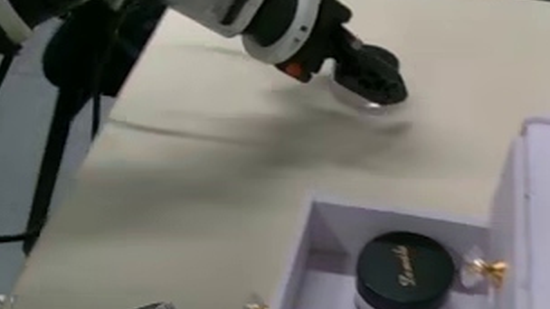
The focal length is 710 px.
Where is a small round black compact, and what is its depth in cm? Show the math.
Position in the image: (404, 275)
Endpoints: (357, 281), (453, 281)
Apparent size = 453 - 357 = 96 px
True size ≈ 5.0 cm
Distance = focal length * true size / apparent size = 710 * 5.0 / 96 = 37.0 cm
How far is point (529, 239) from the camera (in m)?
0.297
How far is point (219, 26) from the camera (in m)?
0.442
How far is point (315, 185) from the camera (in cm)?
48.1
